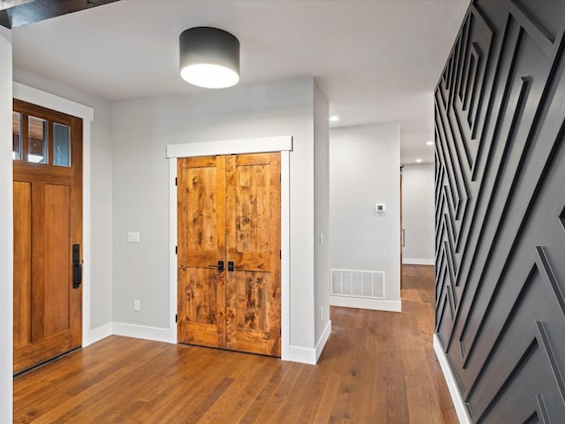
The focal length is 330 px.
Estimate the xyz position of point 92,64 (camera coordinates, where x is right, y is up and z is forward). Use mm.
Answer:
(-1667, 1300, 2916)

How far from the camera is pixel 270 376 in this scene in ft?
9.44

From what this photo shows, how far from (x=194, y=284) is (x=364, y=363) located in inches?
74.9

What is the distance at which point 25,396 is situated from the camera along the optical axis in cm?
258

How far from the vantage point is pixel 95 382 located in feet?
9.20

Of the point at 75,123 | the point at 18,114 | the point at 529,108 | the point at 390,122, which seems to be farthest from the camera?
the point at 390,122

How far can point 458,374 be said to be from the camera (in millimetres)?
2412

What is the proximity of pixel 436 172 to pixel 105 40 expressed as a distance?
3.18m

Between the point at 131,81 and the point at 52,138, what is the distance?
37.8 inches

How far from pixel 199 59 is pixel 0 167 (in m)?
1.33

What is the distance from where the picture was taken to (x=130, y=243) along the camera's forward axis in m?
3.87

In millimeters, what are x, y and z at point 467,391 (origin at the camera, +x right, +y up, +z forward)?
(1163, -1132, 2088)

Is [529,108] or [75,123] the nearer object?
[529,108]

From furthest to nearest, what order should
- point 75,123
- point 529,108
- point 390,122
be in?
point 390,122
point 75,123
point 529,108

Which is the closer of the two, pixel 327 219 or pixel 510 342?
pixel 510 342

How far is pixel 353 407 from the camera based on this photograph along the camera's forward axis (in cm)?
241

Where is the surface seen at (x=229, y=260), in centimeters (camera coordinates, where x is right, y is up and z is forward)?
(-54, -50, 342)

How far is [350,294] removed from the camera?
5.04 metres

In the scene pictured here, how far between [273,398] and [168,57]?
287 cm

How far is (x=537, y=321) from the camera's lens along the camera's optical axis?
3.81 ft

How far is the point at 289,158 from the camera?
10.6ft

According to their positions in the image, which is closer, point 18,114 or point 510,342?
point 510,342

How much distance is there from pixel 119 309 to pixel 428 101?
4369 mm
